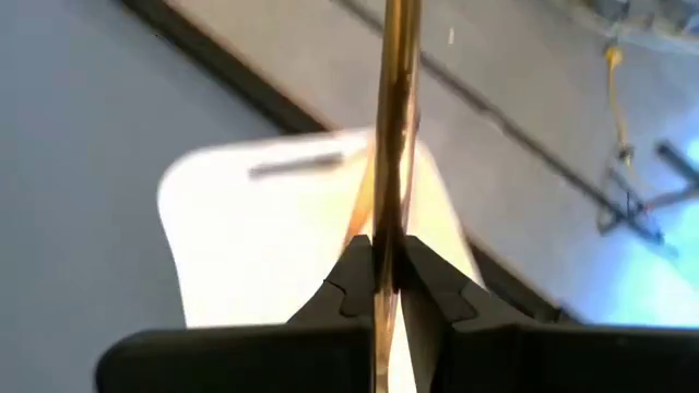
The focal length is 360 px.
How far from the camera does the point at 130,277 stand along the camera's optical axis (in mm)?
203

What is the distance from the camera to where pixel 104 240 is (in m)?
0.205

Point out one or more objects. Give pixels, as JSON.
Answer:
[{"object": "tan wooden utensil", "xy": [394, 130]}]

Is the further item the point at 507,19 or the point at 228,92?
the point at 507,19

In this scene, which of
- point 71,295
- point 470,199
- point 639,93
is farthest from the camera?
point 639,93

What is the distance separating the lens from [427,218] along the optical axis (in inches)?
7.69

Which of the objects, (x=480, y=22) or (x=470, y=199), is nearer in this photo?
(x=470, y=199)

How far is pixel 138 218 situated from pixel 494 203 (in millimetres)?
1507

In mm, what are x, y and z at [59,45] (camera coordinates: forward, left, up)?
(239, 197, 102)

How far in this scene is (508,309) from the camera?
63 mm

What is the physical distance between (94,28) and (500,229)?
4.921 ft

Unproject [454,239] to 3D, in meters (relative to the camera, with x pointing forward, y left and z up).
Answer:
(0.193, -0.058, -0.024)

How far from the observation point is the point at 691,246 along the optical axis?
1853mm

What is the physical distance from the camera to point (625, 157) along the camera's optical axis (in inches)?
77.16

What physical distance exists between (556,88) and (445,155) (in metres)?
0.982

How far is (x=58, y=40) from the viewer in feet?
0.785

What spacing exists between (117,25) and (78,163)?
113 millimetres

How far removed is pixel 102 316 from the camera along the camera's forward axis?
19.2 cm
